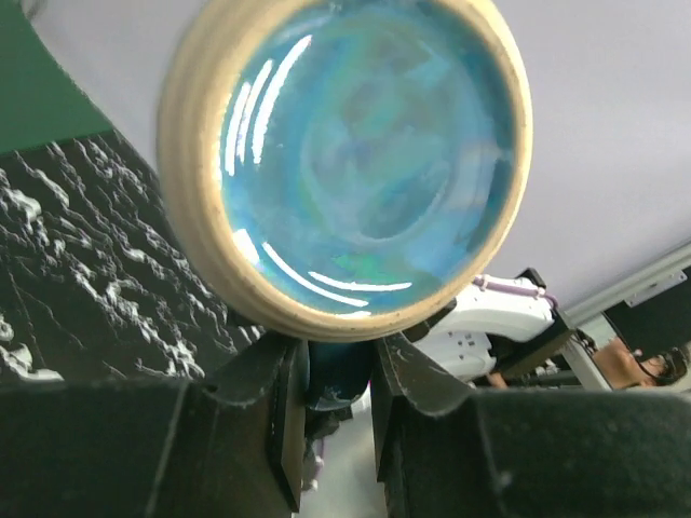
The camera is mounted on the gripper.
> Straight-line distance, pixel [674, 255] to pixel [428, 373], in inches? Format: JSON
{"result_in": 33.9}
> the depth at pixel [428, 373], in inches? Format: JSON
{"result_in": 3.4}
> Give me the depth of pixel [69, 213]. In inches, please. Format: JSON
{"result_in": 20.9}
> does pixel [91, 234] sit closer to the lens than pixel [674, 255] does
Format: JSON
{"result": true}
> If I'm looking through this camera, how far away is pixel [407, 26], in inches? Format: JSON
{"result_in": 3.6}
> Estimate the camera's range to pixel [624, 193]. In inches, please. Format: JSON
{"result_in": 28.5}
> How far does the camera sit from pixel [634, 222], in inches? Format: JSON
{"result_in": 29.0}
